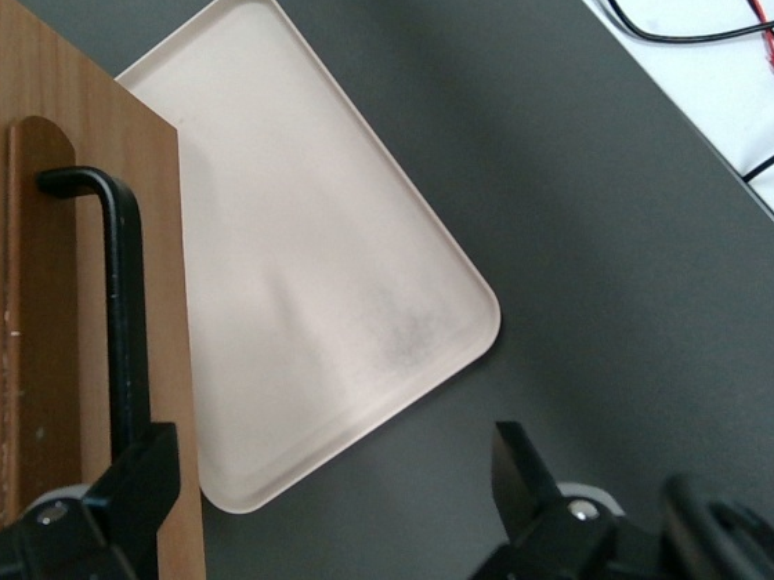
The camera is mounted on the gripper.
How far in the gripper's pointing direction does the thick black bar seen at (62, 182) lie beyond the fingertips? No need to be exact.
4 centimeters
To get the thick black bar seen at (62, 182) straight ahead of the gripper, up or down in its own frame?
up
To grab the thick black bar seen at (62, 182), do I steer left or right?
left
